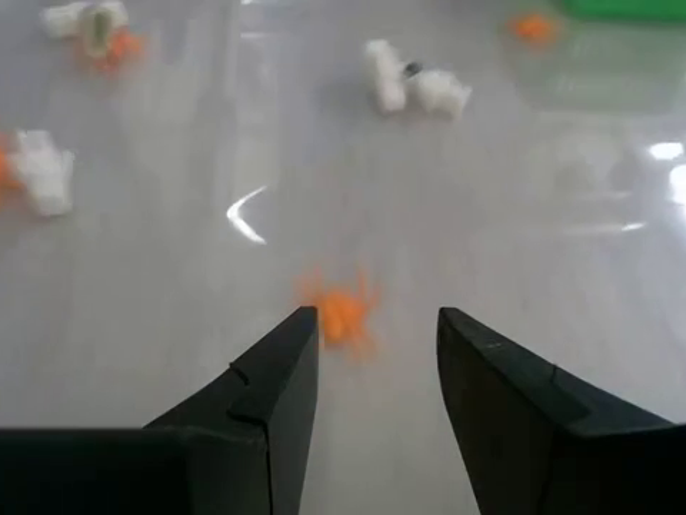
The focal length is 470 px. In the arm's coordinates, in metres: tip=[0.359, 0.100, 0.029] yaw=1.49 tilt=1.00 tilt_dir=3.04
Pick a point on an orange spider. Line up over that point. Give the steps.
Orange spider: pixel (343, 315)
Spot straight below the gripper: (376, 387)
Gap right in the image ≈ -0.010 m
Gap up in the image ≈ 0.023 m
Image right, in the arm's axes = (cos(yaw), sin(yaw)) = (cos(1.49), sin(1.49)) = (0.081, 0.997)
Image up, in the arm's axes = (-sin(yaw), cos(yaw)) = (-0.997, 0.081)
Move = gap right · image right + gap up · image up = -0.010 · (0.081, 0.997) + 0.023 · (-0.997, 0.081) = (-0.024, -0.008) m
Target = tip + move = (0.359, 0.100) + (-0.024, -0.008) = (0.335, 0.092) m
Length of the move = √((-0.024)² + (-0.008)²) = 0.025 m
Lined up already (within 0.02 m)? 0.025 ≥ 0.02, so no
